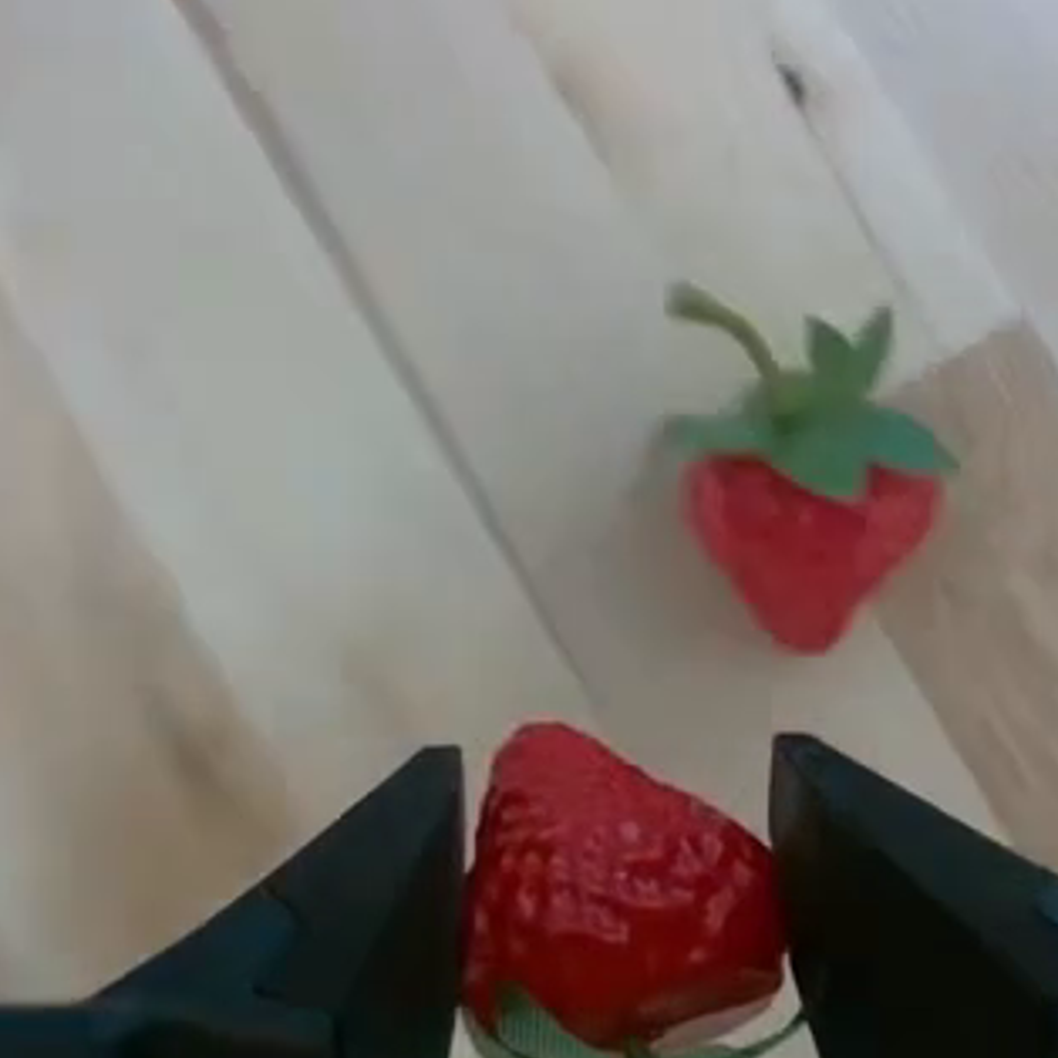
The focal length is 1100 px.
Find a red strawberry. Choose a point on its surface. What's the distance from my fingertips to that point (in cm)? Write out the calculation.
Where the fingertips would meet: at (614, 792), depth: about 11.0 cm
Red strawberry: at (618, 894), depth: about 9.2 cm
Forward = object depth - fingertip depth = 9.2 - 11.0 = -1.8 cm
Right of the fingertips: about -0.1 cm
Down from the fingertips: about 0.5 cm
Total distance = sqrt(forward^2 + right^2 + down^2) = sqrt((-1.8)^2 + (-0.1)^2 + 0.5^2) = 1.9 cm
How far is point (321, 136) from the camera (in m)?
0.16
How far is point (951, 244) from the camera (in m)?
0.17
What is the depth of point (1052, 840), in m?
0.16
